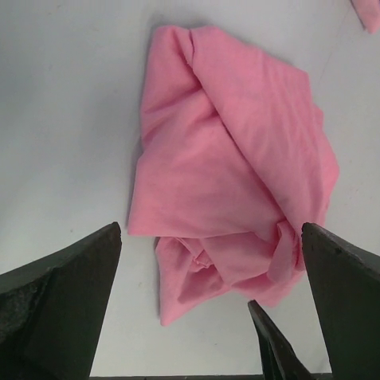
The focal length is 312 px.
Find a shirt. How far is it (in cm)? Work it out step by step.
Pixel: (210, 239)
Edges: (221, 294), (250, 45)
Size in pixels = sqrt((250 - 221)**2 + (294 - 45)**2) = 251 px
Physical size ~ 24.3 cm
Depth = focal length * physical size / size in pixels = 312 * 24.3 / 251 = 30.2 cm
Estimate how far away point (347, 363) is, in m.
0.100
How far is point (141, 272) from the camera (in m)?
0.277
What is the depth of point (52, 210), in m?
0.217
